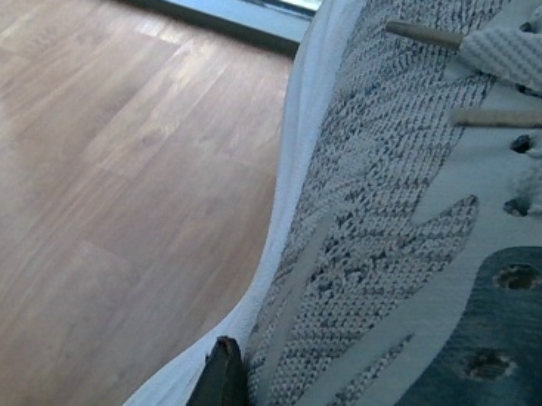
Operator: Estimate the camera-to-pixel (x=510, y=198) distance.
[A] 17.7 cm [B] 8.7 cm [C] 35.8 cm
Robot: [B]
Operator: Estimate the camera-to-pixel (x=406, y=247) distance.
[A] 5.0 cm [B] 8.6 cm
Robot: [B]
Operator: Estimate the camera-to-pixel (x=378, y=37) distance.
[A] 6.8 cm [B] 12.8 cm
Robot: [B]
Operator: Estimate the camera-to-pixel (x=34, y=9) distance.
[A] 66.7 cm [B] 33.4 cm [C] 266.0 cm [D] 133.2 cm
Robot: [D]
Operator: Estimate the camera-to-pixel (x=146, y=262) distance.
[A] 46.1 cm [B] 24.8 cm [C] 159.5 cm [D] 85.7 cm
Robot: [D]
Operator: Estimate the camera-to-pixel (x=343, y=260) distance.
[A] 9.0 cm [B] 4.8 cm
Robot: [A]
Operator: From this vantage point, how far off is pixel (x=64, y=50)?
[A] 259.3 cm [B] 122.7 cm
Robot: [B]
